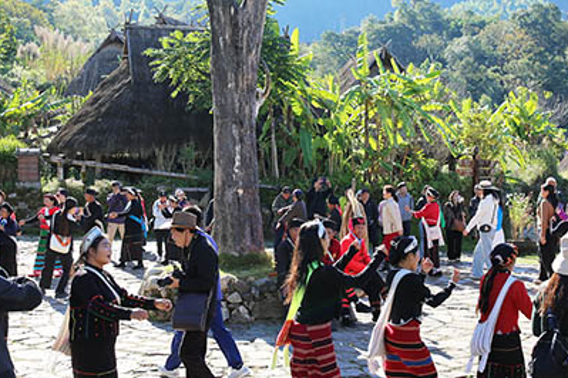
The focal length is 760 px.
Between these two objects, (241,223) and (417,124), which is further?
(417,124)

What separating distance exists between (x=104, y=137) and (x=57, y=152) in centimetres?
171

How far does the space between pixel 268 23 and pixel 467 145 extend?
607 centimetres

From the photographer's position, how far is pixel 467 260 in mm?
14976

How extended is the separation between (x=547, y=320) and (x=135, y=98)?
17058mm

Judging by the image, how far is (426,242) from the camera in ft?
42.6

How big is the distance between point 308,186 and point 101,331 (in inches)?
517

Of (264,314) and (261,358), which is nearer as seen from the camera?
(261,358)

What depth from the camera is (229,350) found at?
276 inches

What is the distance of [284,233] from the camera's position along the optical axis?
953 cm

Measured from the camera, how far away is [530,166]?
74.8 ft

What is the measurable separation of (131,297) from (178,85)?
15302mm

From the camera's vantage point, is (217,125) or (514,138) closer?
(217,125)

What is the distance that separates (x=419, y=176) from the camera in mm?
18591

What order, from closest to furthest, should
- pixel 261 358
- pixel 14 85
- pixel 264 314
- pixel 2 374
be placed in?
1. pixel 2 374
2. pixel 261 358
3. pixel 264 314
4. pixel 14 85

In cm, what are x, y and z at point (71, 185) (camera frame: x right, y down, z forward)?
(-536, -9, 1902)

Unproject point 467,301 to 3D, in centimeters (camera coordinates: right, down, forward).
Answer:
(261, 161, 1098)

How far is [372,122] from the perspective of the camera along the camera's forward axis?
18.5 metres

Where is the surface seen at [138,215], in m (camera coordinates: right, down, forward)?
(-2.48, 0.45, 12.89)

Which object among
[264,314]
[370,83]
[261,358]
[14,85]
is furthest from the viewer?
[14,85]

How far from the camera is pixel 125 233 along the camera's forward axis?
13.2m

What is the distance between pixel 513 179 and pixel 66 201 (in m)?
15.7

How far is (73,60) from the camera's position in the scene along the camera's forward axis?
141ft
